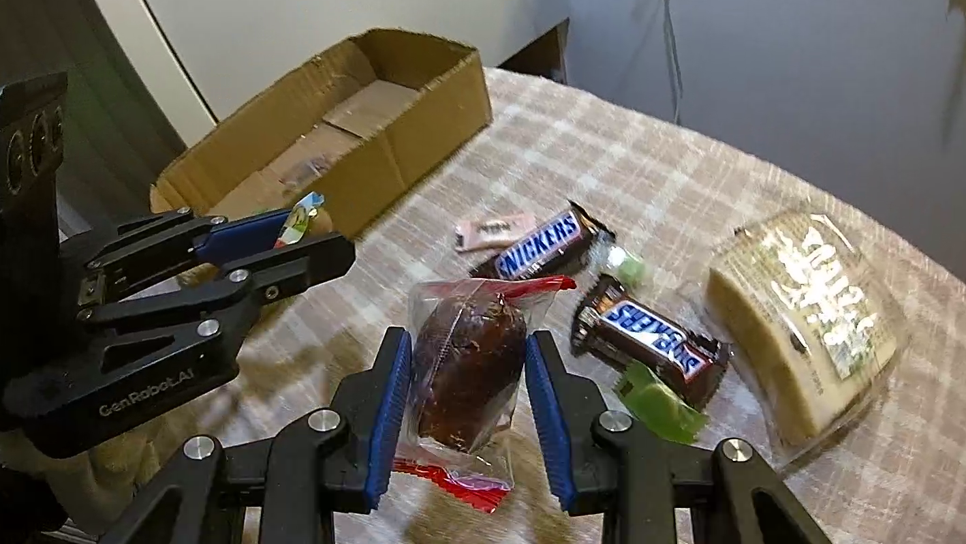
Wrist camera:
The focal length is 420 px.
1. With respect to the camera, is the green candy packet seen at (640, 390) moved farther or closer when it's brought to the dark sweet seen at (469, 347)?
Closer.
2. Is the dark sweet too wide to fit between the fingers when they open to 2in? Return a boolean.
False
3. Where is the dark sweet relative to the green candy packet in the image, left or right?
Left.
